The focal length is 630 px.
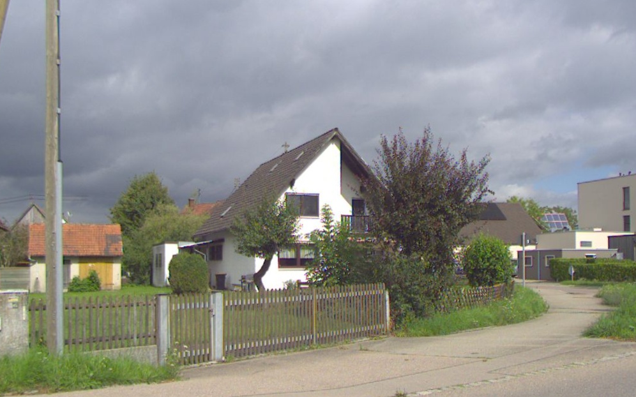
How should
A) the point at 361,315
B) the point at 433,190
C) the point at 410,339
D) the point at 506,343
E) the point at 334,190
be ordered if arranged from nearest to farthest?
1. the point at 506,343
2. the point at 410,339
3. the point at 361,315
4. the point at 433,190
5. the point at 334,190

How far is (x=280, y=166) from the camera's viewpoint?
38.4 meters

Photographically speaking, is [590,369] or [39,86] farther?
[39,86]

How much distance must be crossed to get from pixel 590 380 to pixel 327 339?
6348mm

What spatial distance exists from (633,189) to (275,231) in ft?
196

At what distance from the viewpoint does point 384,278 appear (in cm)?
1632

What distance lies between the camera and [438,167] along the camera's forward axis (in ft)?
56.4

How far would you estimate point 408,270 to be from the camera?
620 inches

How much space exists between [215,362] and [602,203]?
2791 inches

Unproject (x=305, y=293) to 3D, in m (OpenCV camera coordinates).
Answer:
(-0.27, 1.94, 13.19)

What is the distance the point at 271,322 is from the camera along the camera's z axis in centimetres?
1233

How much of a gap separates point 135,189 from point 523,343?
55.8 m

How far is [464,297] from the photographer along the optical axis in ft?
60.0

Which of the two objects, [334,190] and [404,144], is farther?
[334,190]

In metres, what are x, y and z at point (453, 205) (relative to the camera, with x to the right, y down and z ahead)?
(3.58, 0.20, 17.07)

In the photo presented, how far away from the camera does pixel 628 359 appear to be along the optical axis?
9.08m

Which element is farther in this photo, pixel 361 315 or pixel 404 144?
pixel 404 144

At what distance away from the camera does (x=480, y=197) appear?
57.9 ft

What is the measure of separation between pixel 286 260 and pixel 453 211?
87.3ft

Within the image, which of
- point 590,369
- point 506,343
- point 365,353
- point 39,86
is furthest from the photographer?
point 506,343

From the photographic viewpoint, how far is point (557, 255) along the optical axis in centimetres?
5313

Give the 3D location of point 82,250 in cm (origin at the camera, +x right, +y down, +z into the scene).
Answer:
(-1633, 343, 4227)

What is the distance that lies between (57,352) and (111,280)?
37105mm
